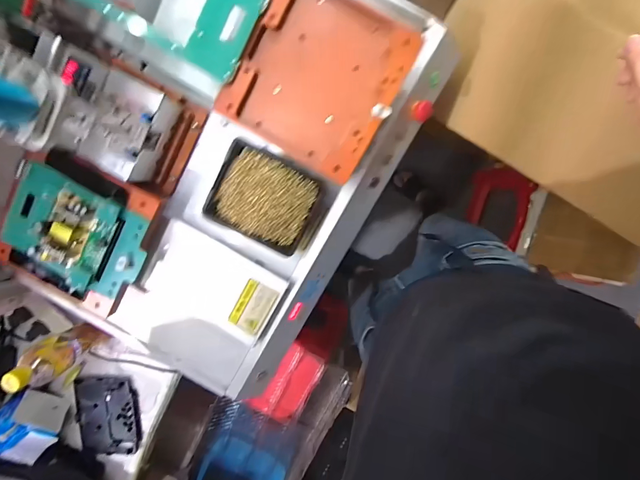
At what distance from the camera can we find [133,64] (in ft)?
1.611

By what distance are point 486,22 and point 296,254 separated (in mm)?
461

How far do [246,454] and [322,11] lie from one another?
1187 millimetres

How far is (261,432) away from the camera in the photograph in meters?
1.057

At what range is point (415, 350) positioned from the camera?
14.05 inches

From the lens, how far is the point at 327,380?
1.005 metres

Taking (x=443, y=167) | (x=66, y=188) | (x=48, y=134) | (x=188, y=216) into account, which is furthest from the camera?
(x=443, y=167)

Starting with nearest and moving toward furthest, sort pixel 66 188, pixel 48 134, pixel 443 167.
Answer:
pixel 48 134 < pixel 66 188 < pixel 443 167

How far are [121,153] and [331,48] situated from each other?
0.997 feet

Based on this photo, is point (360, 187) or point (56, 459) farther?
point (56, 459)

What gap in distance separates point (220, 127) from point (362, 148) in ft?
0.730

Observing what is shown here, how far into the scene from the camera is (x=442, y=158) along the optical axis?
132.4 centimetres

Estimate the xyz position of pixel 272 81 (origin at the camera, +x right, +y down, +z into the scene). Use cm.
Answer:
(-6.2, -20.7, 43.7)

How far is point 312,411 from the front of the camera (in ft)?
3.393

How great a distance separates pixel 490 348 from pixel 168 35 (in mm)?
557

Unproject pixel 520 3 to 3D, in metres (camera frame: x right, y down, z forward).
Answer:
(0.292, -0.344, 0.486)

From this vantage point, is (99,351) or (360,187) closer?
(360,187)

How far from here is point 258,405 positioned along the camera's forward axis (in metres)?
1.042

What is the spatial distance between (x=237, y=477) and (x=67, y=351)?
2.458 ft

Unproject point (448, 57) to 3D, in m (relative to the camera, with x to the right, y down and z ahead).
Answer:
(0.183, -0.260, 0.476)

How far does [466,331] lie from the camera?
340 millimetres

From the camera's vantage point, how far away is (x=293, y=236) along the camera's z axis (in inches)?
18.79

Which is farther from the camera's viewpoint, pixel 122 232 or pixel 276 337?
pixel 276 337
